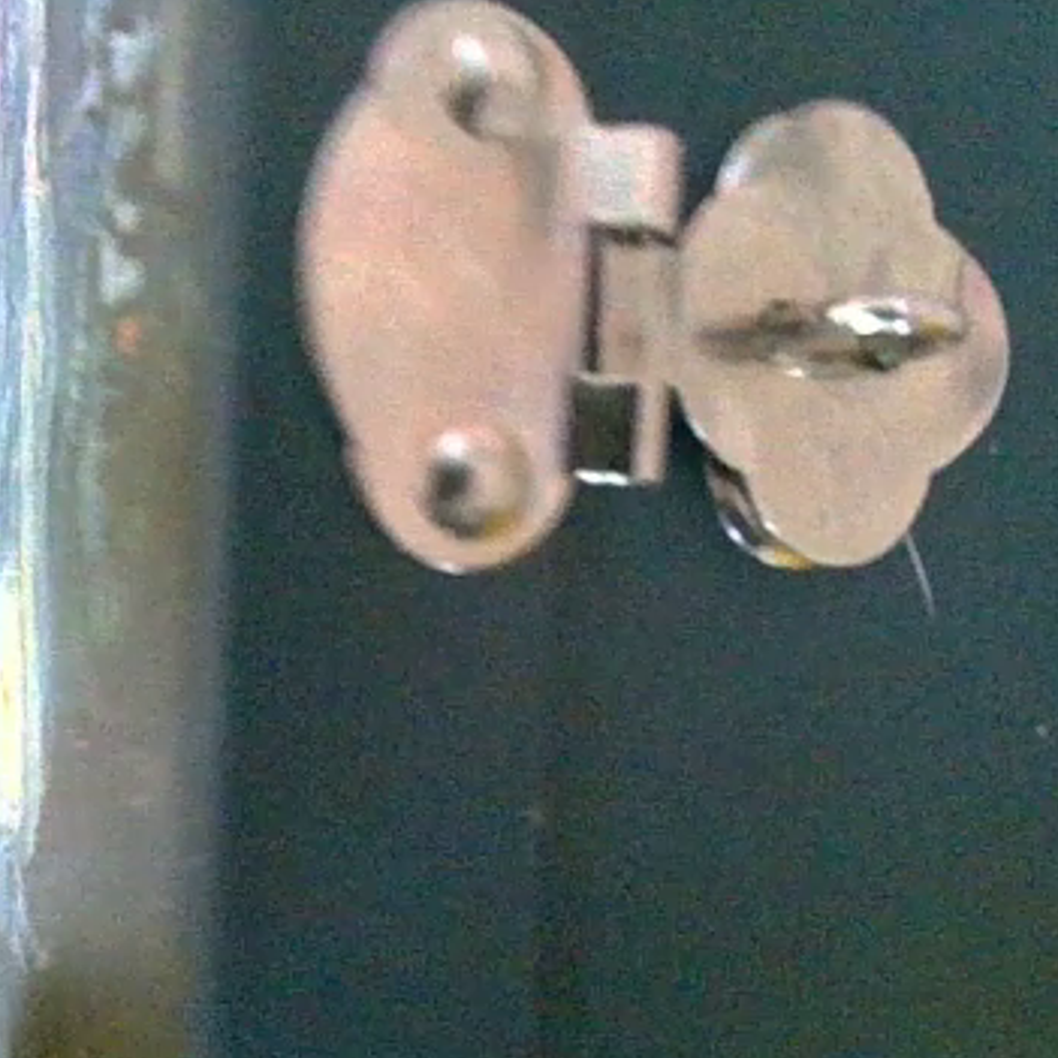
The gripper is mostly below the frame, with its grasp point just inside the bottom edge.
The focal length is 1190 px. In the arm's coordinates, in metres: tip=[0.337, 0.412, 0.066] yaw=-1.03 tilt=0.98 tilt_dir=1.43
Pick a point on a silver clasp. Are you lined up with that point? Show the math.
Silver clasp: at (649, 339)
Going straight down, the gripper lands at: (562, 1014)
Error right in the picture ~ 0.031 m
Error up in the picture ~ 0.043 m
Picture right, in the arm's axes = (cos(yaw), sin(yaw)) = (cos(-1.03), sin(-1.03)) = (0.515, -0.857)
Picture up, in the arm's axes = (-sin(yaw), cos(yaw)) = (0.857, 0.515)
Move = error right * picture right + error up * picture up = 0.031 * (0.515, -0.857) + 0.043 * (0.857, 0.515) = (0.053, -0.004) m
New position = tip + move = (0.337, 0.412) + (0.053, -0.004) = (0.390, 0.408) m
Distance to move = sqrt(0.053**2 + (-0.004)**2) = 0.053 m
Lined up (within 0.02 m)? 0.053 >= 0.02, so no
